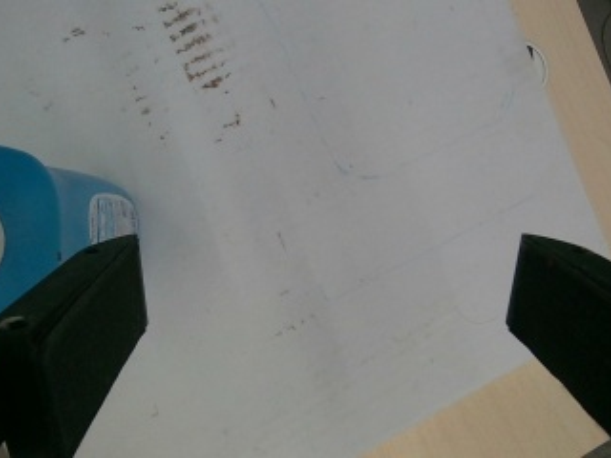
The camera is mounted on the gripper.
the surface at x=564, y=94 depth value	15.5 inches
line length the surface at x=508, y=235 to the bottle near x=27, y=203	13.8 inches
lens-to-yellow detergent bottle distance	not found
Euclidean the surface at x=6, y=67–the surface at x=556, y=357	14.2 inches
